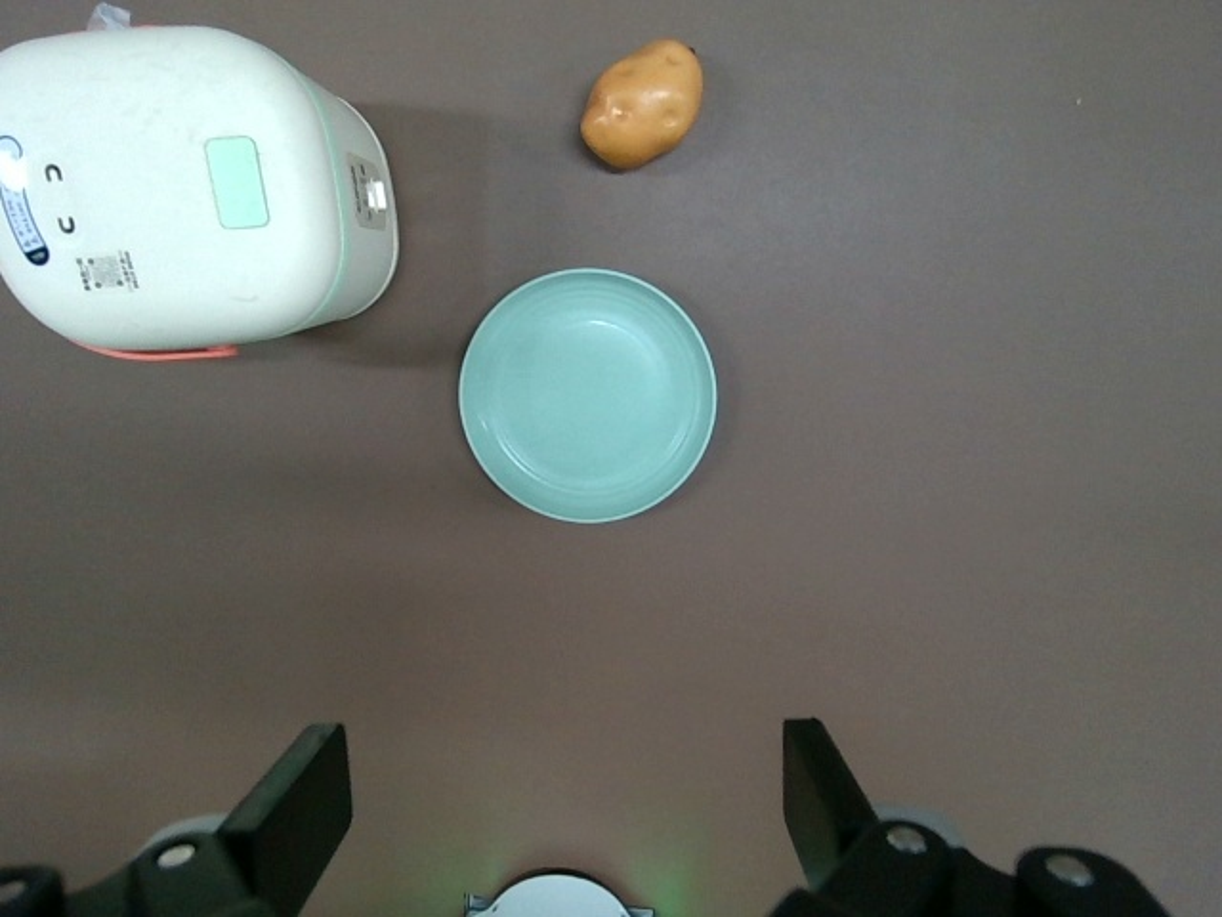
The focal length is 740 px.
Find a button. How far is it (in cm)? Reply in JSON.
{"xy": [239, 182], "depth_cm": 37.4}
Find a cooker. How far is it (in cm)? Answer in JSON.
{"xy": [182, 182], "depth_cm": 37.4}
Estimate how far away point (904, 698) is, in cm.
65.0
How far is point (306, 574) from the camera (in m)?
0.627
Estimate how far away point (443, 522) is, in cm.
61.3
